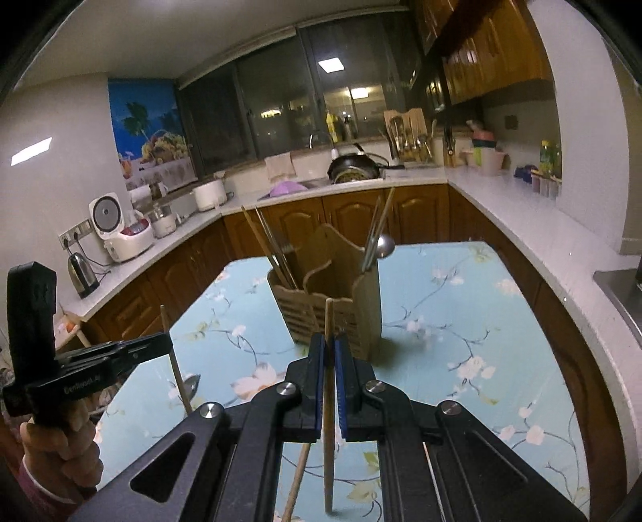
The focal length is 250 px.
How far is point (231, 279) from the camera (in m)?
0.69
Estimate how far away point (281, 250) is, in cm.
37.3
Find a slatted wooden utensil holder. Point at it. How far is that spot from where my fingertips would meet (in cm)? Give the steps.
Where the fingertips would meet: pixel (328, 343), depth ≈ 12.9 cm
Slatted wooden utensil holder: pixel (326, 267), depth ≈ 34.5 cm
Ahead = object depth - fingertip depth = 34.5 - 12.9 = 21.6 cm
Right of the fingertips ≈ 0.0 cm
Down from the fingertips ≈ -4.8 cm
Total distance = √(ahead² + right² + down²) = √(21.6² + 0.0² + (-4.8)²) = 22.1 cm
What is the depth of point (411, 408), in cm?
6.3
